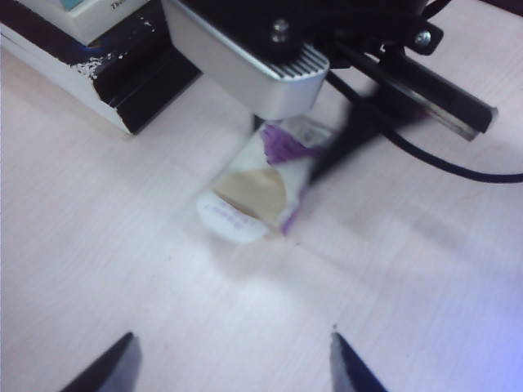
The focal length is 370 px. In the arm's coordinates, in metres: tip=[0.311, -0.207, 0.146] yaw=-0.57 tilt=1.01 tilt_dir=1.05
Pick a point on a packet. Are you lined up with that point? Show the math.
Packet: at (270, 188)
Spot straight below the gripper: (266, 375)
Gap right in the image: about 0.001 m
Gap up in the image: about 0.105 m
Image right, in the arm's axes = (cos(yaw), sin(yaw)) = (cos(-0.57), sin(-0.57)) = (0.842, -0.540)
Image up, in the arm's axes = (-sin(yaw), cos(yaw)) = (0.540, 0.842)
Move = gap right * image right + gap up * image up = 0.001 * (0.842, -0.540) + 0.105 * (0.540, 0.842) = (0.058, 0.088) m
New position = tip + move = (0.311, -0.207) + (0.058, 0.088) = (0.369, -0.119) m
Distance to move = sqrt(0.058^2 + 0.088^2) = 0.105 m
Lined up (within 0.02 m)? 0.105 >= 0.02, so no
